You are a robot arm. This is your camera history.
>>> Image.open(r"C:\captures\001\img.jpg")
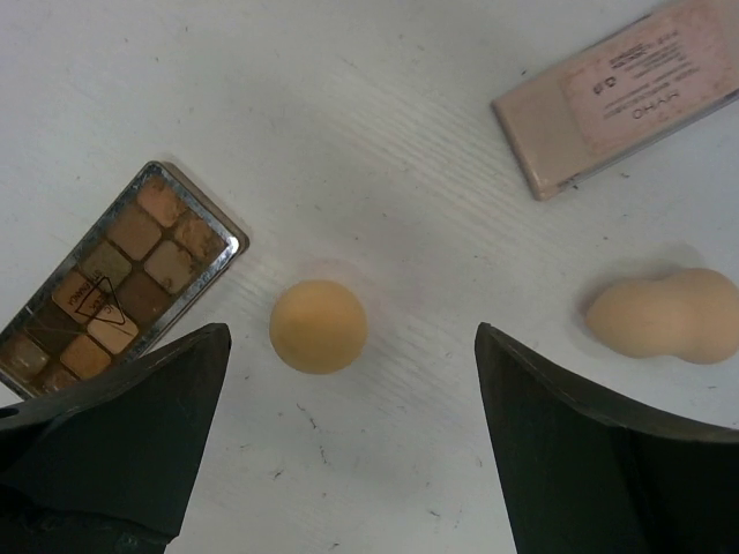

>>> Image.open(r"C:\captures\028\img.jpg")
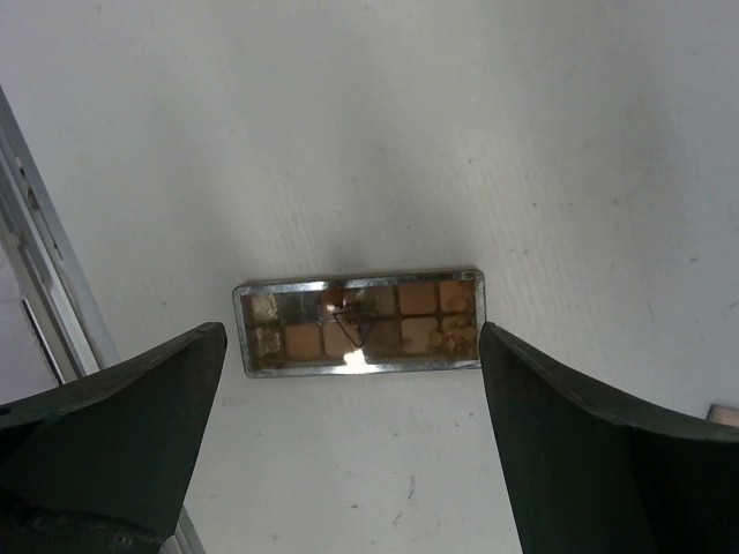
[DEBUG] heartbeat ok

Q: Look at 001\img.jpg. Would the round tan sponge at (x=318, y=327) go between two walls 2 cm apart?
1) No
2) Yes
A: 1
